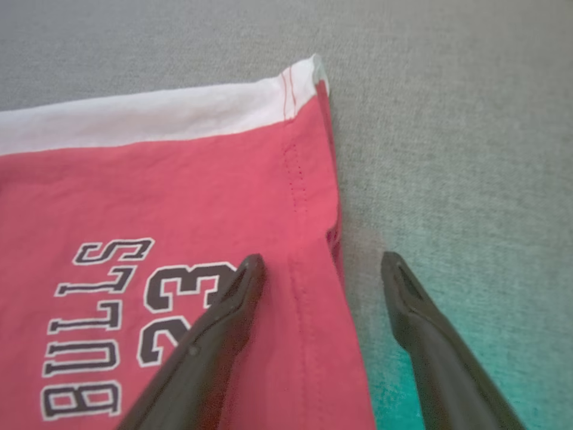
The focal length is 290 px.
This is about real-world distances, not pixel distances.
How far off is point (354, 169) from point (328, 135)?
0.02m

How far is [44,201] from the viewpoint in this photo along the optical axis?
131 mm

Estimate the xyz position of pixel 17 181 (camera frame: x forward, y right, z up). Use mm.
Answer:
(137, -117, 14)

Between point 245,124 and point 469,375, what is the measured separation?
12.5cm

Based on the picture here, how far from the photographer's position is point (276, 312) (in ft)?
0.31

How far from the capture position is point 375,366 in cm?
8.9

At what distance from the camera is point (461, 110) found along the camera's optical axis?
13.0cm

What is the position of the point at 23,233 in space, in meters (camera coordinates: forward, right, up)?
(0.124, -0.104, -0.007)

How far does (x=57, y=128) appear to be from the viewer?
147mm

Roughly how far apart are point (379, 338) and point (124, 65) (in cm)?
20.8

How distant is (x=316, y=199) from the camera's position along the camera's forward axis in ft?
0.35

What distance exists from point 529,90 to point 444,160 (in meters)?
0.06

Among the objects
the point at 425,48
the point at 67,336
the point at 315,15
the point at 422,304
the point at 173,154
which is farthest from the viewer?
the point at 315,15

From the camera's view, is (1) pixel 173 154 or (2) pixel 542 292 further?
(1) pixel 173 154

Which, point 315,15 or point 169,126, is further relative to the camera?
point 315,15

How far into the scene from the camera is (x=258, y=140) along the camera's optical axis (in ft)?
0.43

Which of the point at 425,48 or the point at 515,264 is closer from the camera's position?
the point at 515,264

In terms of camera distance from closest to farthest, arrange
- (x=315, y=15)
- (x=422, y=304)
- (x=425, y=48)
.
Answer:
(x=422, y=304) → (x=425, y=48) → (x=315, y=15)

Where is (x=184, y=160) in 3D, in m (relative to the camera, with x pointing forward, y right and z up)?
(0.133, -0.043, 0.023)

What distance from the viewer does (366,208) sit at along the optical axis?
0.376ft

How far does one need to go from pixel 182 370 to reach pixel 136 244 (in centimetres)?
6.4

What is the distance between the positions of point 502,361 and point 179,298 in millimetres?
107

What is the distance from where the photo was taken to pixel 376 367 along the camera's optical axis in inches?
3.50
